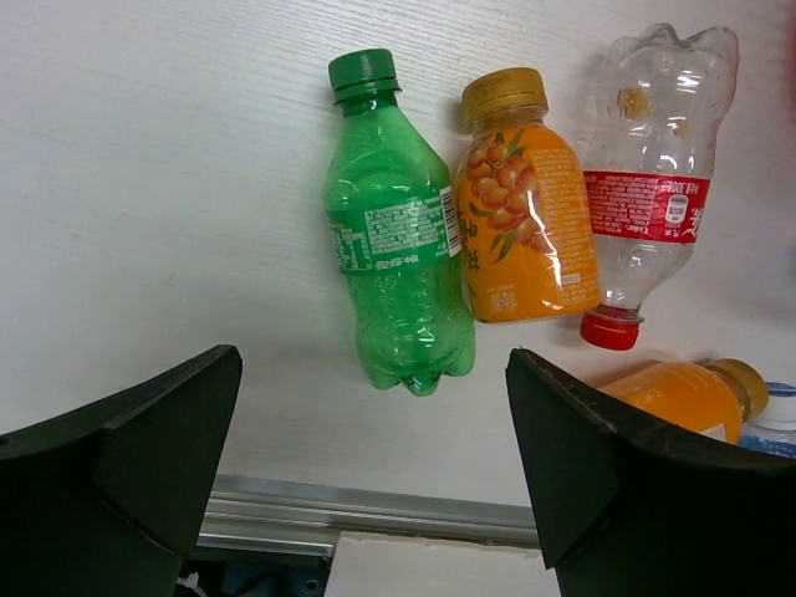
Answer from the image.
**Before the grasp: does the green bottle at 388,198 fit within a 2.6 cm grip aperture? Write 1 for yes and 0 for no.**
0

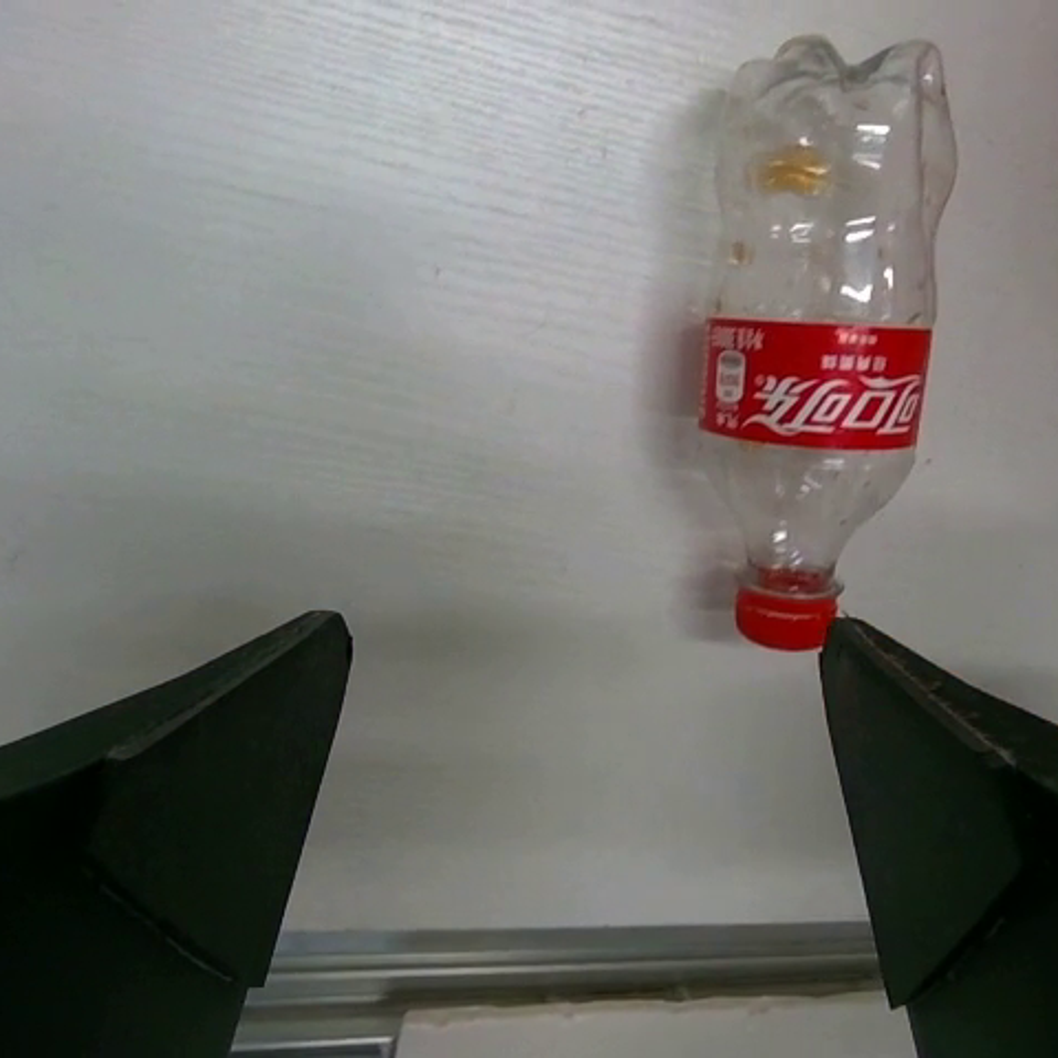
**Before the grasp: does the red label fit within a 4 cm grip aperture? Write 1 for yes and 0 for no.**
1

